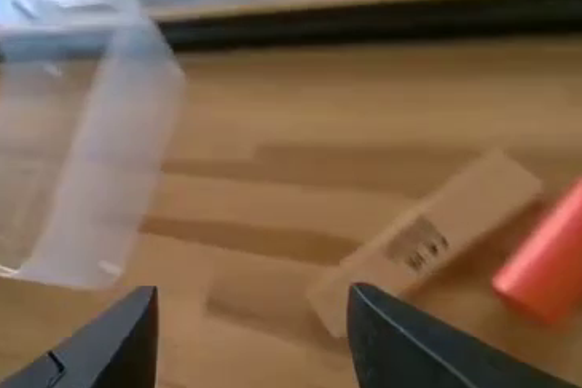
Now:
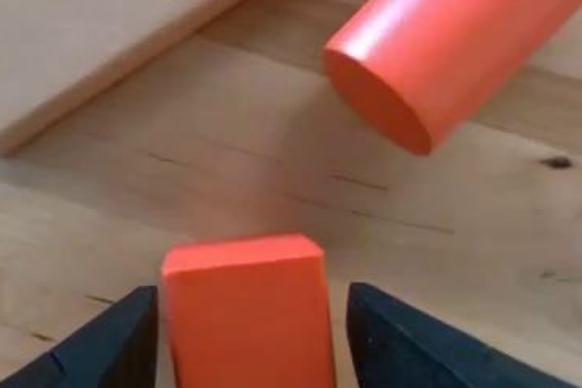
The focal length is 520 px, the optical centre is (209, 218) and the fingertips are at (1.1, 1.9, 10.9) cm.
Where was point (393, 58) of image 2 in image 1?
[518, 287]
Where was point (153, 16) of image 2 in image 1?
[409, 281]
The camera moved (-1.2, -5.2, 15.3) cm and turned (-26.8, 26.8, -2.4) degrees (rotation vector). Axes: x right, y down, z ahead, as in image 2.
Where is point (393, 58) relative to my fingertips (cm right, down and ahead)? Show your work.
Match in image 1: (518, 287)
Lens distortion: small
Corrected for the turn = (518, 287) rotated by (26.8, -26.8, 2.4) degrees = (250, 47)
Parallax in x = 250 - 393 = -143 px
Pixels from centre = 250 - 209 = 41 px
Depth = (focal length × move right - pixels from centre × move ahead) / parallax = (520 × (-1.2) - 41 × 15.3) / (-143) = (-624 - 627.3) / (-143) = -1251.3 / (-143) = 8.8 cm
Right of the camera = (x - centre x) × depth / focal length = (393 - 209) × 8.8 / 520 = 3.1 cm
Down from the camera = (y - centre y) × depth / focal length = (58 - 218) × 8.8 / 520 = -2.7 cm
Offset = (right, down, depth) - fingertips = (3.1, -2.7, 8.8) - (1.1, 1.9, 10.9) = (2.0, -4.6, -2.1) cm
Would the fingertips close on that exact spot? no
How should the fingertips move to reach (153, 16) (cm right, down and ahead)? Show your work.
Match in image 1: (409, 281)
Lens distortion: small
Corrected for the turn = (409, 281) rotated by (26.8, -26.8, 2.4) degrees = (158, 32)
Parallax in y = 32 - 16 = 16 px
Pixels from centre = 32 - 218 = -186 px
Depth = (focal length × move down - pixels from centre × move ahead) / parallax = (520 × (-5.2) - (-186) × 15.3) / 16 = (-2704 - (-2845.8)) / 16 = 141.8 / 16 = 8.9 cm
Right of the camera = (x - centre x) × depth / focal length = (153 - 209) × 8.9 / 520 = -1.0 cm
Down from the camera = (y - centre y) × depth / focal length = (16 - 218) × 8.9 / 520 = -3.5 cm
Offset = (right, down, depth) - fingertips = (-1.0, -3.5, 8.9) - (1.1, 1.9, 10.9) = (-2.1, -5.4, -2.0) cm
Would the fingertips close on that exact spot? no
